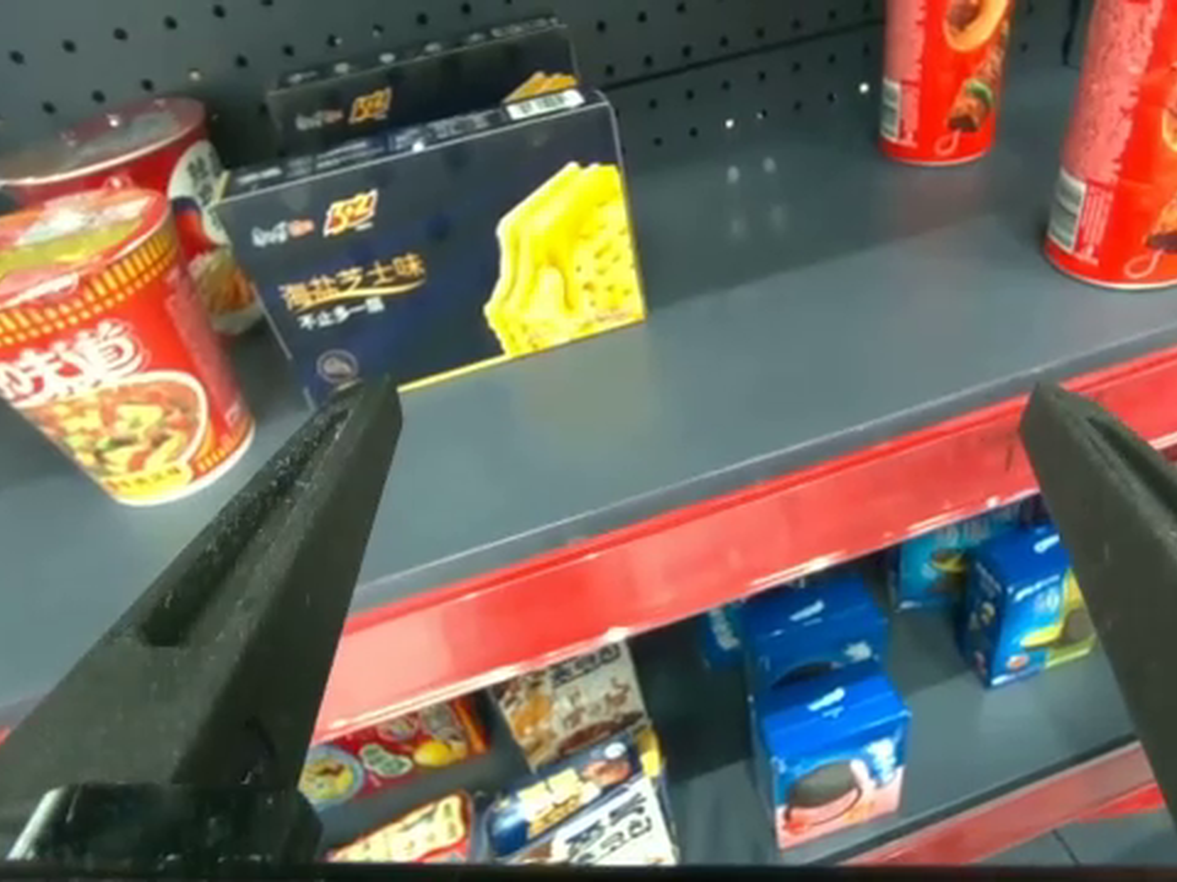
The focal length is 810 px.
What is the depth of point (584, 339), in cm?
38.4
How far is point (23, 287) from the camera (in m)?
0.263
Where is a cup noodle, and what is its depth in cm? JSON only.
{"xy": [84, 344], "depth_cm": 27.7}
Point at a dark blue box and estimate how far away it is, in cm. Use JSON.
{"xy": [452, 246], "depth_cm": 33.4}
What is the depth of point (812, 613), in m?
0.586
